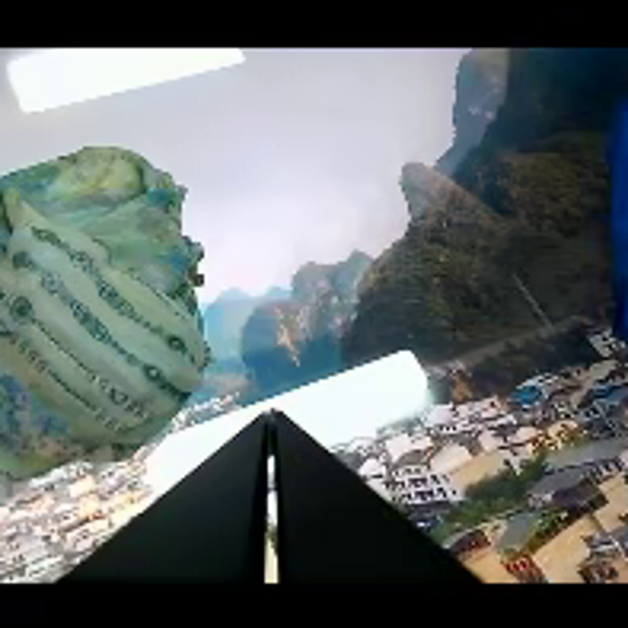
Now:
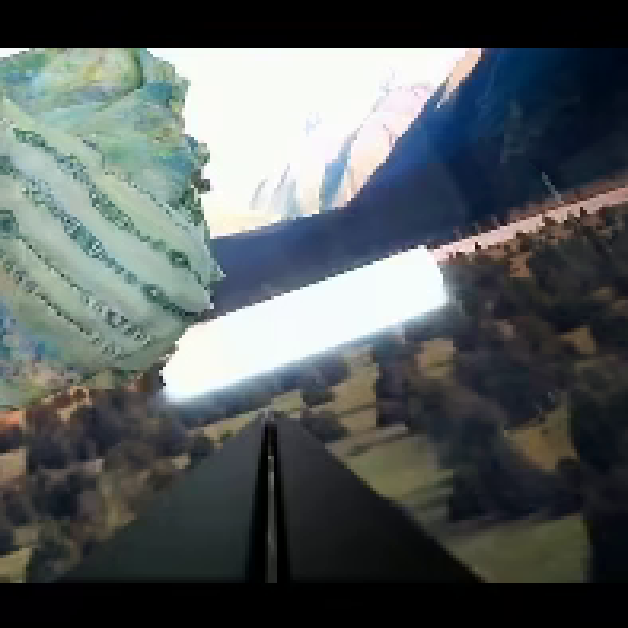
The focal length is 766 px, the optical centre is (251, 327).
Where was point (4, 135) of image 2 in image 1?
[23, 233]
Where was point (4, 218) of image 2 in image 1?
[21, 305]
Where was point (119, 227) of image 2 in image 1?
[123, 314]
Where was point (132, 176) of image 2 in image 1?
[135, 270]
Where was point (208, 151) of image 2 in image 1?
[202, 248]
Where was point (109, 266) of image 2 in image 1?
[113, 348]
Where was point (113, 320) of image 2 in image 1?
[115, 397]
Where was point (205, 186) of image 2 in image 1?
[199, 280]
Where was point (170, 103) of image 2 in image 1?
[169, 208]
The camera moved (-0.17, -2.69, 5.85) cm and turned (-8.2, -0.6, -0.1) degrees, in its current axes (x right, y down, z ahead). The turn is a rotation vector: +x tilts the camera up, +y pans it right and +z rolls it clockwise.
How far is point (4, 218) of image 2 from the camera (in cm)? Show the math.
Match in image 1: (21, 305)
Lens distortion: small
Without the rotation = (21, 305) rotated by (8.2, 0.6, 0.1) degrees = (27, 194)
Shift in y = 194 − 218 = -24 px
Pixels from centre = 194 − 327 = -133 px
Depth = (focal length × move down − pixels from centre × move ahead) ÷ shift = (766 × (-2.69) − (-133) × 5.85) ÷ (-24) = (-2060.54 − (-778.05)) ÷ (-24) = -1282.49 ÷ (-24) = 53.4 cm
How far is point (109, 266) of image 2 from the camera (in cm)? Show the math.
Match in image 1: (113, 348)
Lens distortion: small
Without the rotation = (113, 348) rotated by (8.2, 0.6, 0.1) degrees = (120, 238)
Shift in y = 238 − 266 = -28 px
Pixels from centre = 238 − 327 = -89 px
Depth = (focal length × move down − pixels from centre × move ahead) ÷ shift = (766 × (-2.69) − (-89) × 5.85) ÷ (-28) = (-2060.54 − (-520.65)) ÷ (-28) = -1539.89 ÷ (-28) = 55.0 cm
